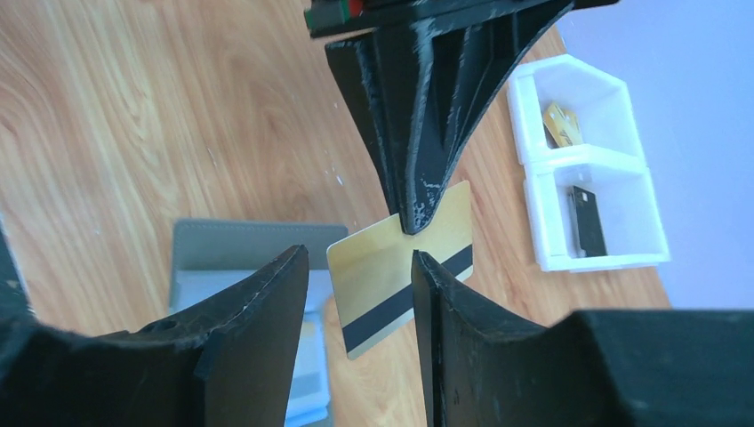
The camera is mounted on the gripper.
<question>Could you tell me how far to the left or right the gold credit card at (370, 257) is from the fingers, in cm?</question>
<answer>0.5 centimetres right.</answer>
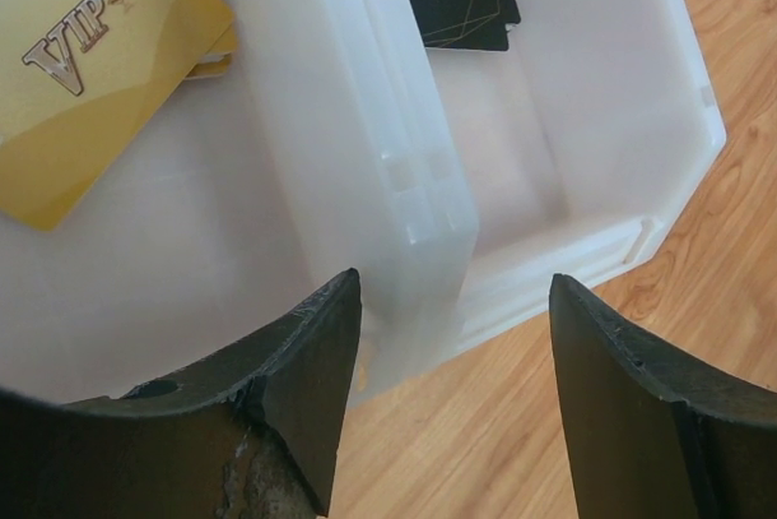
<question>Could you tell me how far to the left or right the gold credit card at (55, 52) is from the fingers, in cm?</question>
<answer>10.8 centimetres left.</answer>
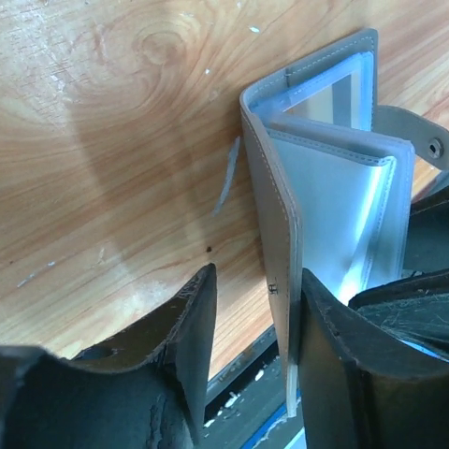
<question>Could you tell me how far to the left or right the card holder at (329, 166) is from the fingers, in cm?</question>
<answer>2.5 centimetres right.</answer>
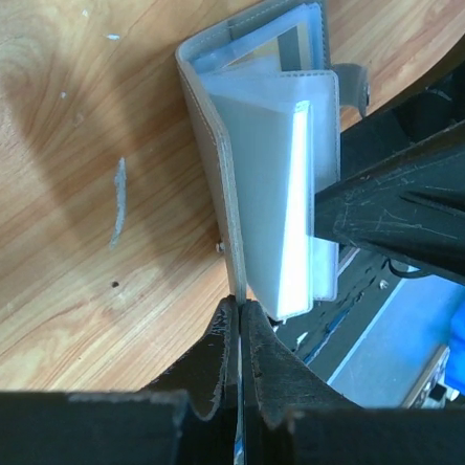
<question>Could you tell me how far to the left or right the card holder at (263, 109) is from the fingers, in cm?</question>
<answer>0.7 centimetres right.</answer>
